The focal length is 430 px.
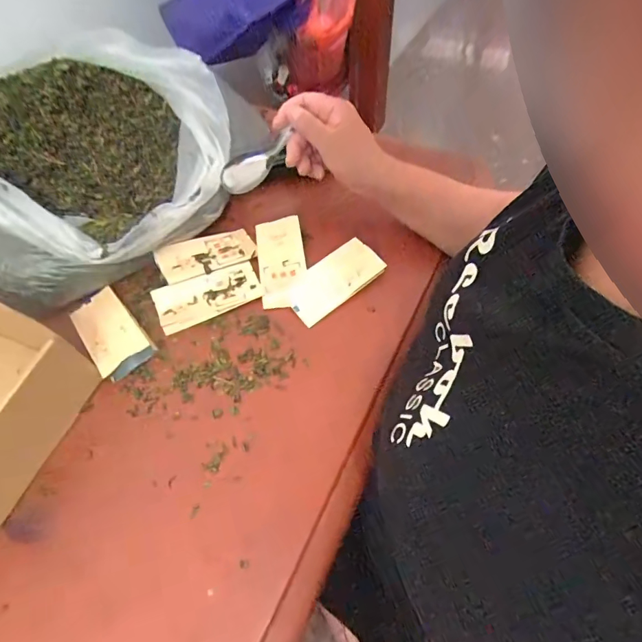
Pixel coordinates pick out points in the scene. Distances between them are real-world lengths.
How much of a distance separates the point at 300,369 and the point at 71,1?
0.403m

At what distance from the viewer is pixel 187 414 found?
0.392 meters

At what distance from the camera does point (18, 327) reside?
0.434 meters

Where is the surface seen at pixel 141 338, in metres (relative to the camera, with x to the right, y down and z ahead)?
(-0.176, 0.017, 0.418)

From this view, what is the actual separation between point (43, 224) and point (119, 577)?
307mm

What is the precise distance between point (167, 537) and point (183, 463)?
5.7cm

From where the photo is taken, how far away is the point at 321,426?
15.33 inches

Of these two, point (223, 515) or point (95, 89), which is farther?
point (95, 89)

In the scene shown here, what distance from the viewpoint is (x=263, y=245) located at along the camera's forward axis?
0.474 metres

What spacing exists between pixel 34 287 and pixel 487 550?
0.463 m

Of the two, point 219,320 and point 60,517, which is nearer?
point 60,517

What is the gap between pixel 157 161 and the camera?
522 mm

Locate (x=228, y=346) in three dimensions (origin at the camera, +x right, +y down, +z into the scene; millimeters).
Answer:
(-93, 25, 428)

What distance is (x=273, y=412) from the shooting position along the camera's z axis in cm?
39.6

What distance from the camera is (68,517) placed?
0.344 meters

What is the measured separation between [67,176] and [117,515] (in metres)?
0.364

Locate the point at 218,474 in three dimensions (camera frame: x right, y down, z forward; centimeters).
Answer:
(-8.8, 13.2, 36.7)

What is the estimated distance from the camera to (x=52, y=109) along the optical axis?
0.502m

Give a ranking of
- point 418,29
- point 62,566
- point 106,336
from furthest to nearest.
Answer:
point 418,29
point 106,336
point 62,566

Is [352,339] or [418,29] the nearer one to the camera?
[352,339]

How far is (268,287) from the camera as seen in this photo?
457 mm

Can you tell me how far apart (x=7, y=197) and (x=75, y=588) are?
336 mm

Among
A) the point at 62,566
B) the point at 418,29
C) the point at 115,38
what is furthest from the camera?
the point at 418,29
